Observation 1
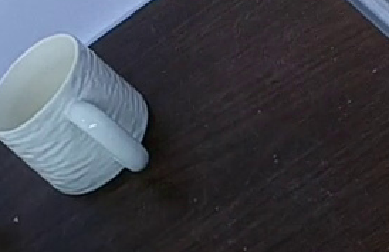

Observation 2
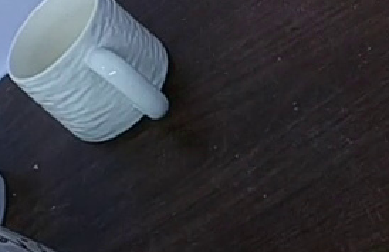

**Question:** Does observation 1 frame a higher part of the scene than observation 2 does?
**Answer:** Yes.

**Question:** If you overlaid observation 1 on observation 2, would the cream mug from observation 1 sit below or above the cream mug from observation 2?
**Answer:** Below.

